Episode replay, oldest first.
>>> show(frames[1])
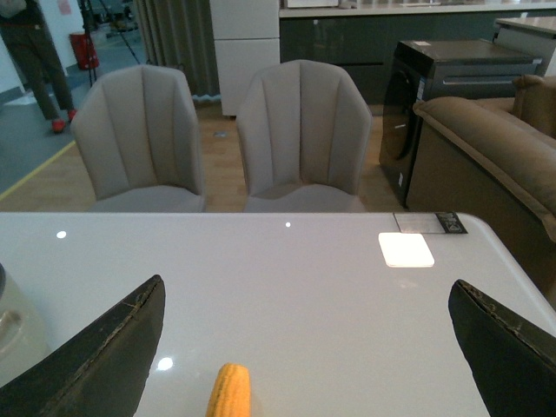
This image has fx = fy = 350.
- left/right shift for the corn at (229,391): left 0.060 m
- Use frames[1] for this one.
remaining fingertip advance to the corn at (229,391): 0.147 m
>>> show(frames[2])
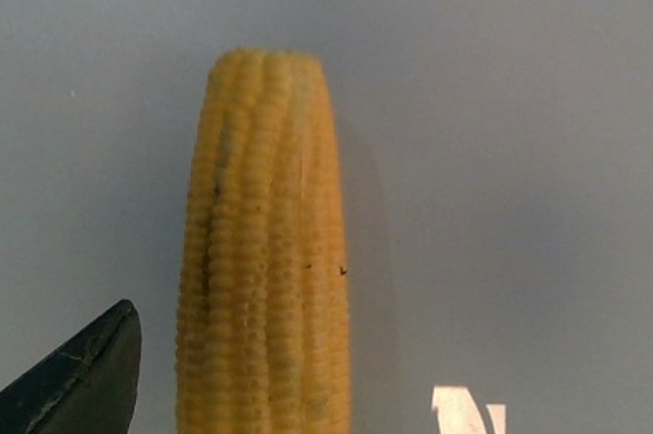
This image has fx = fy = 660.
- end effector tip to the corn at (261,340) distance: 0.078 m
